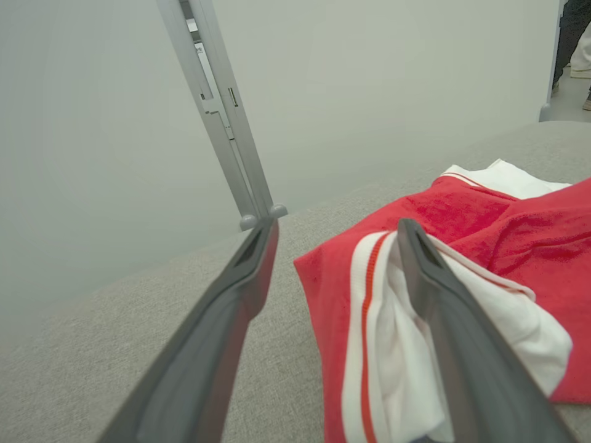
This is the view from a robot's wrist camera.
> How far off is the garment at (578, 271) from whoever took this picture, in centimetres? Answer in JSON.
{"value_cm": 16}
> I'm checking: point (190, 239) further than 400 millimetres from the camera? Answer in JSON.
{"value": true}
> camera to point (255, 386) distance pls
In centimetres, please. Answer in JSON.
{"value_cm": 19}
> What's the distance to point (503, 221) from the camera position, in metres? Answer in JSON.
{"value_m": 0.19}
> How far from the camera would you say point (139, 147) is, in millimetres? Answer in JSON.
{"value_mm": 573}
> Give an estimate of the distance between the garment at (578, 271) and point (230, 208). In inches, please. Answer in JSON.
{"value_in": 24}
